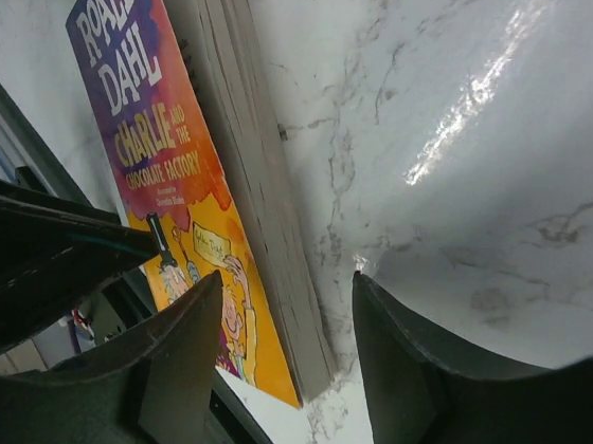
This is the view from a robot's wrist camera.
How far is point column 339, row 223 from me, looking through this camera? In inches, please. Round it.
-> 6 in.
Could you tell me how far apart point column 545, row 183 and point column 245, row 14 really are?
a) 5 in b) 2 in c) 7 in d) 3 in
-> a) 5 in
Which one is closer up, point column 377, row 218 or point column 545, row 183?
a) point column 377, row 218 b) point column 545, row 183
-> b) point column 545, row 183
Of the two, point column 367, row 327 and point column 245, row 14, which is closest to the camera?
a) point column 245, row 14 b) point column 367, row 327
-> b) point column 367, row 327
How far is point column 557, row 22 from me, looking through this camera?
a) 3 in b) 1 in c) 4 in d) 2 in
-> c) 4 in
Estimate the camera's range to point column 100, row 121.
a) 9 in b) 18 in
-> a) 9 in
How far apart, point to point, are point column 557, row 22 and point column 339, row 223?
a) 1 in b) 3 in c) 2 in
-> b) 3 in
